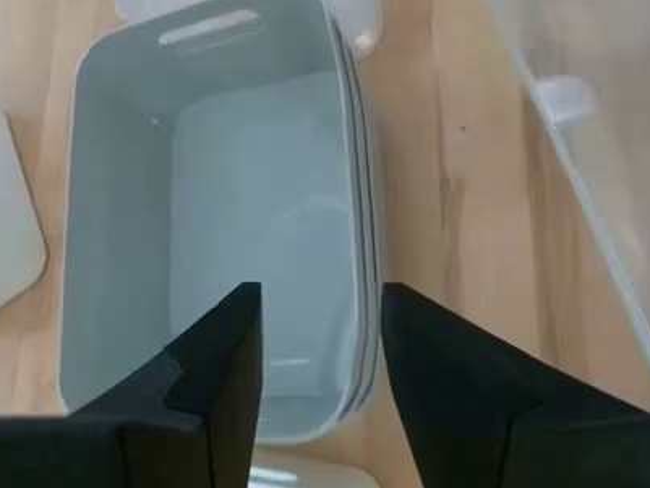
The lateral move that lines the hand up with the grey-blue baskets at pixel (222, 211) is 4.4cm to the left.
Ignoring sideways offset, the grey-blue baskets at pixel (222, 211) are ahead of the fingertips along the gripper's axis by 21.4cm.
